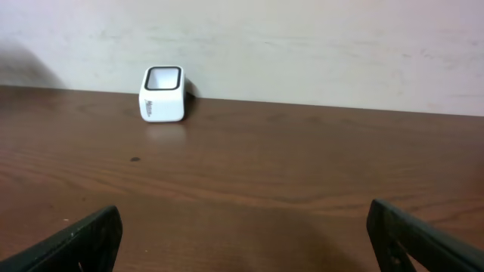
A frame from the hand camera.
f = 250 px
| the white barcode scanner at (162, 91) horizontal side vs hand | left |
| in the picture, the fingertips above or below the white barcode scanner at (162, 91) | below |
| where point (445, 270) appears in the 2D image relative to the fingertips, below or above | below |
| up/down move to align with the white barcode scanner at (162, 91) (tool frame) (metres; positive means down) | 0.05 |
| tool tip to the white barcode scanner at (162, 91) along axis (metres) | 0.40 |
